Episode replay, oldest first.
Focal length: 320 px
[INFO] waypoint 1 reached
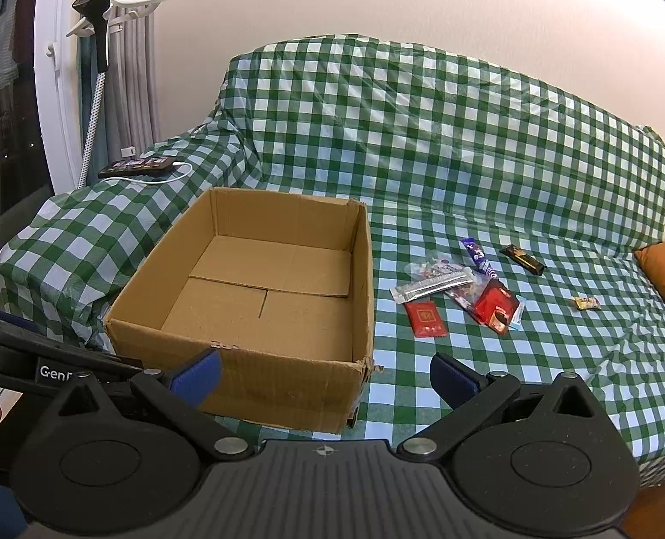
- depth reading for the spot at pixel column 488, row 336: 47.4 centimetres
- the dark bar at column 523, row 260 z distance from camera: 63.9 centimetres
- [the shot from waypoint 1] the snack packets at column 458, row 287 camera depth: 56.5 centimetres
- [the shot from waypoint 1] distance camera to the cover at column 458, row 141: 71.1 centimetres
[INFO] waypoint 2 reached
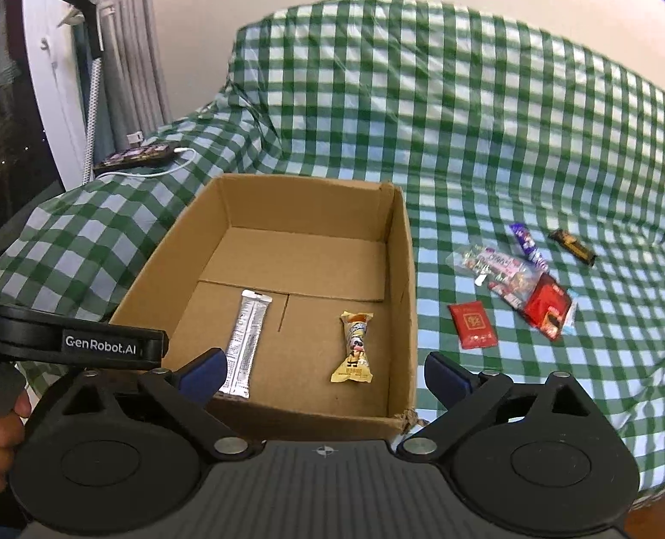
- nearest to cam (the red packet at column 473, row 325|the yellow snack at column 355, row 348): The yellow snack
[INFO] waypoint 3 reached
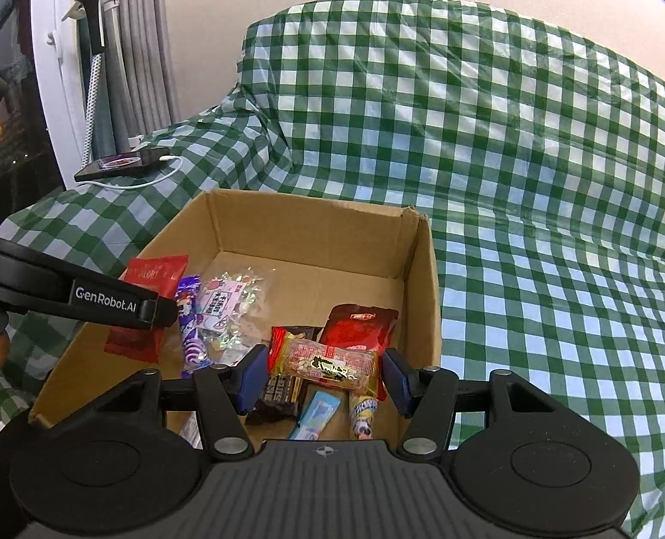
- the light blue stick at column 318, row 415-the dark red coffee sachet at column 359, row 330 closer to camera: The light blue stick
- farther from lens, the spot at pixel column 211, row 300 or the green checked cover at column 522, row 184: The green checked cover at column 522, row 184
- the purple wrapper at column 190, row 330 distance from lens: 29.1 centimetres
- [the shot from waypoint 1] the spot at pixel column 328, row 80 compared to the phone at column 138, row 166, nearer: The phone at column 138, row 166
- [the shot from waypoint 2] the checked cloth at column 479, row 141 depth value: 61.1 centimetres
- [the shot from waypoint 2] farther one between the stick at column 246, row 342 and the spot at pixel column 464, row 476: The stick at column 246, row 342
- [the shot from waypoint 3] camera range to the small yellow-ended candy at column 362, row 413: 24.1 centimetres
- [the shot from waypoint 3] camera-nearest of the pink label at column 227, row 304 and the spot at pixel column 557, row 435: The spot at pixel column 557, row 435
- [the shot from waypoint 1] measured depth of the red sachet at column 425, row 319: 49.7 centimetres
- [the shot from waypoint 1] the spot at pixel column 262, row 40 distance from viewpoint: 79.1 centimetres
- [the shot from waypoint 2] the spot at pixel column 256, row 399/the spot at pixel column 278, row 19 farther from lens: The spot at pixel column 278, row 19
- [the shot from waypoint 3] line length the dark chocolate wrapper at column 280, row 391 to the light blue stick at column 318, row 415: 4.0 centimetres
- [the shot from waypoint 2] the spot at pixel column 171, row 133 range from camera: 53.2 centimetres
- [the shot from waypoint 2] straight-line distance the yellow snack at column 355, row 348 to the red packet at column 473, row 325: 19.6 centimetres
